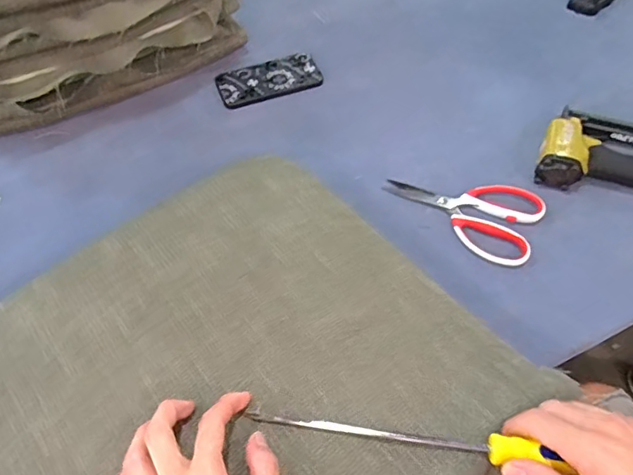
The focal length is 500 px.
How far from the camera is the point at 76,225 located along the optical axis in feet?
2.090

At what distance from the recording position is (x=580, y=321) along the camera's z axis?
21.76 inches

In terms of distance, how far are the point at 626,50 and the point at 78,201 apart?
2.953ft

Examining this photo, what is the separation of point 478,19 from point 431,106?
25.1cm

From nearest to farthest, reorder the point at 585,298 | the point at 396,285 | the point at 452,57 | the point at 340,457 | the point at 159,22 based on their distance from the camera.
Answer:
the point at 340,457 → the point at 396,285 → the point at 585,298 → the point at 159,22 → the point at 452,57

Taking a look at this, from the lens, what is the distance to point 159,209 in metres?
0.549

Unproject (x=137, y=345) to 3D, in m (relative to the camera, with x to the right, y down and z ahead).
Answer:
(-0.168, 0.101, 0.458)

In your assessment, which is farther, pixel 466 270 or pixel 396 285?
pixel 466 270

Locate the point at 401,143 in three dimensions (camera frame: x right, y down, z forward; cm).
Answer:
(12.0, -13.4, 72.1)

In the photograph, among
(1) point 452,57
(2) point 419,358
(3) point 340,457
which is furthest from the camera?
(1) point 452,57

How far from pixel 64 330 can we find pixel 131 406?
0.356 ft

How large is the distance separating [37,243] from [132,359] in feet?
0.876

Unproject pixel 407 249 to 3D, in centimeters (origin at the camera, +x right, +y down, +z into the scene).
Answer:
(10.9, 1.4, 61.2)

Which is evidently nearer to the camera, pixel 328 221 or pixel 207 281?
pixel 207 281

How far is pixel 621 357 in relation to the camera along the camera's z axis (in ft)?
4.474

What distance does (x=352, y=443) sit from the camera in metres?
0.409

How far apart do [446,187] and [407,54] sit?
0.297 meters

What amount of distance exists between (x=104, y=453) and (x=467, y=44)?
31.79 inches

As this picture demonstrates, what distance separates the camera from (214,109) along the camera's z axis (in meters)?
0.767

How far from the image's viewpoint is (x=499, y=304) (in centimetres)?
56.9

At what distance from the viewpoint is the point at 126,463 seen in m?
0.372

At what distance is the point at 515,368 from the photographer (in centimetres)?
46.1

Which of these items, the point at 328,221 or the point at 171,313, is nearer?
the point at 171,313
